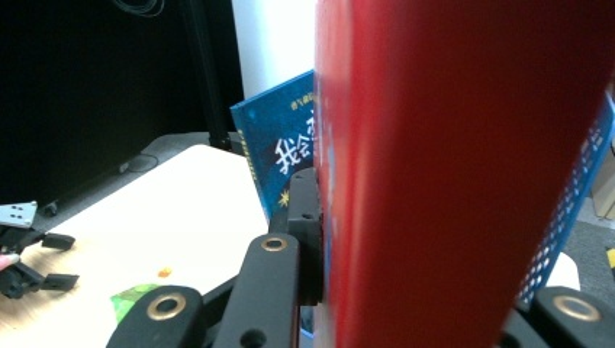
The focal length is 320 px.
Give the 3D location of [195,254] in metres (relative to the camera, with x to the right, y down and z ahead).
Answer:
(-0.180, 0.130, 0.507)

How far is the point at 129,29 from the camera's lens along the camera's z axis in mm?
1479

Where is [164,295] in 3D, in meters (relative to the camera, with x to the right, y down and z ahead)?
(-0.029, 0.025, 0.065)

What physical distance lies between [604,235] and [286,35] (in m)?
1.58

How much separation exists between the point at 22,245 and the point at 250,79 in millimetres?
1448

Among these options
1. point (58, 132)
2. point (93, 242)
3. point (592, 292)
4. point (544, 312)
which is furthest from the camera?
point (58, 132)

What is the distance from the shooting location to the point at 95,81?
1438 millimetres

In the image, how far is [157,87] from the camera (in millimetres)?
1715

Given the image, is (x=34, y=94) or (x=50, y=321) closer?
(x=50, y=321)

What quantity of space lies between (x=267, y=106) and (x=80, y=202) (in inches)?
70.99

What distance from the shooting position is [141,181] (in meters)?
0.69

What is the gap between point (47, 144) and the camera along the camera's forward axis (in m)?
1.37

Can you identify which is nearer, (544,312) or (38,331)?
(544,312)

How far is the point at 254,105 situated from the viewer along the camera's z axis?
25.6 cm

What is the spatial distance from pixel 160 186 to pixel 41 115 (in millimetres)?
1060

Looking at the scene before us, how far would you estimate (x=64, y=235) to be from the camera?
1.729ft

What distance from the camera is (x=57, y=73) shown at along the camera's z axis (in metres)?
1.29

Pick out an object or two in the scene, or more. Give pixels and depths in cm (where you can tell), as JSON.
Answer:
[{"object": "red book", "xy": [450, 180]}, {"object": "blue book", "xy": [279, 152], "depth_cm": 28.8}]
